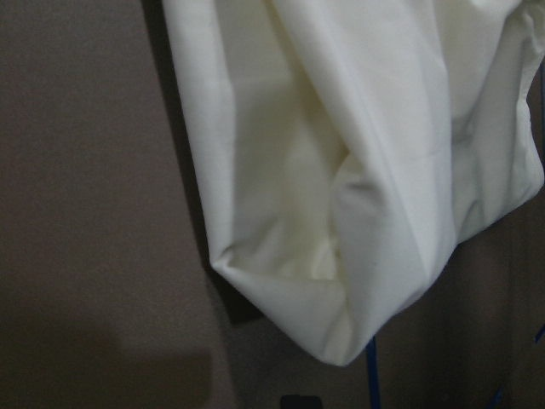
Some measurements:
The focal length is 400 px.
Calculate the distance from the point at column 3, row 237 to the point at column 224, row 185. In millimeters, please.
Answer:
Roughly 83 millimeters.
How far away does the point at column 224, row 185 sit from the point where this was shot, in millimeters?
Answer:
Roughly 175 millimeters.
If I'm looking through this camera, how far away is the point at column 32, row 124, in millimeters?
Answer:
Roughly 129 millimeters.
